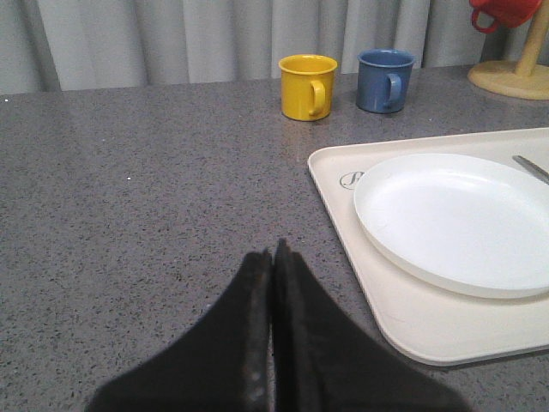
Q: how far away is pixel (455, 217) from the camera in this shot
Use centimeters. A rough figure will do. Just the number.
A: 39
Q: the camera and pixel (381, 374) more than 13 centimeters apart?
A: Nope
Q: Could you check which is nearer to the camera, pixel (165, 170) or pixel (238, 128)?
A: pixel (165, 170)
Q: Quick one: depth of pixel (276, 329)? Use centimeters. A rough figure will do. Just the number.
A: 10
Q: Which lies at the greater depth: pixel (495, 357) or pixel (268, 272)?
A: pixel (495, 357)
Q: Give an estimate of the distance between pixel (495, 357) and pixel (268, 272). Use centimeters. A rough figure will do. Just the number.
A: 22
